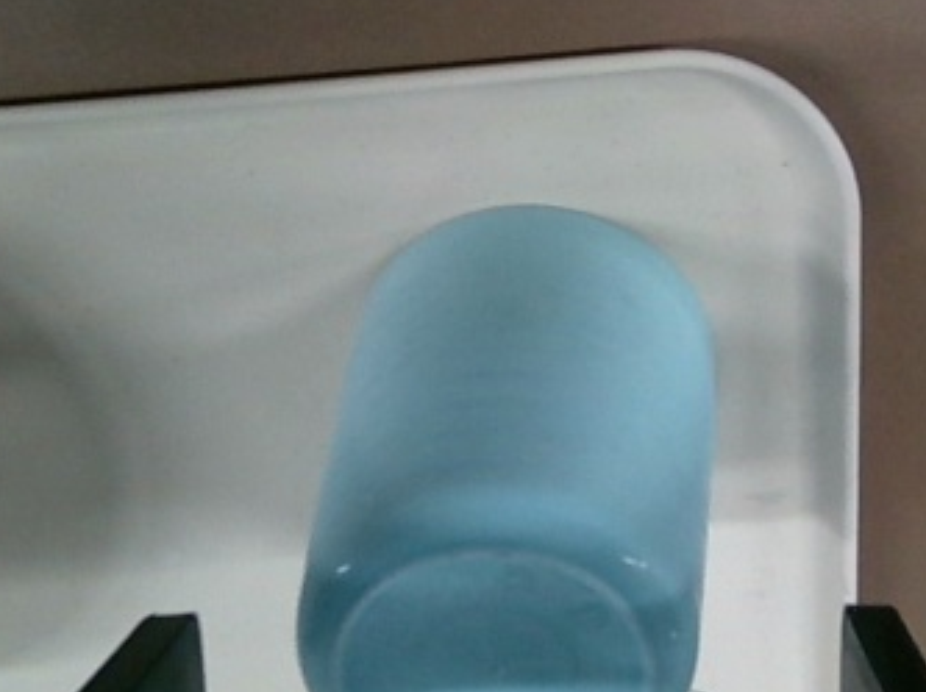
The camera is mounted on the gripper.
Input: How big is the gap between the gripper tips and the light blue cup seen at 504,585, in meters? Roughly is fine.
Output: 0.04 meters
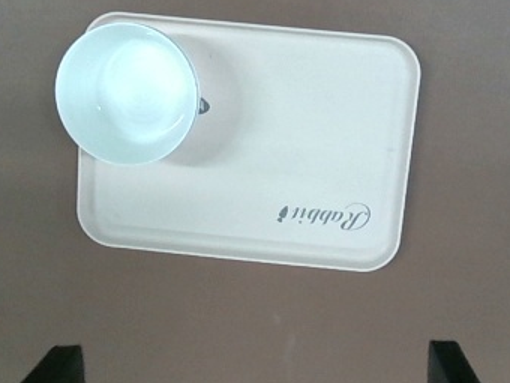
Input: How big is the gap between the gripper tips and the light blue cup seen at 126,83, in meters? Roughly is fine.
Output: 0.40 meters
